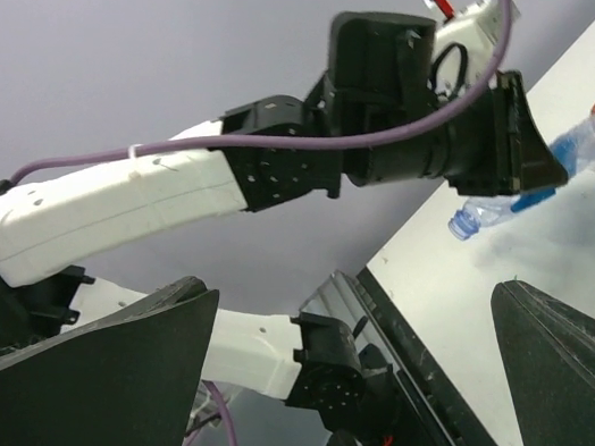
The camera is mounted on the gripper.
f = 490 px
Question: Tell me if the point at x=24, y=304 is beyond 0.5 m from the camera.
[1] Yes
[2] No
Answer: 2

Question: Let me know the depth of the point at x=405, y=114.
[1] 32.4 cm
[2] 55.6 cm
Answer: 1

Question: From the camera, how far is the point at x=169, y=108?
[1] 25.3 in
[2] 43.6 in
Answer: 1

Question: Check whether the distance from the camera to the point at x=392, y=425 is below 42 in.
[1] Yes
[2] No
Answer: 1

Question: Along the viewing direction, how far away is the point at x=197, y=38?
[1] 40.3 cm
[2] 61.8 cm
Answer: 2

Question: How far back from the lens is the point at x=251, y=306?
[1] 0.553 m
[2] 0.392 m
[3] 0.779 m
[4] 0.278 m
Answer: 3

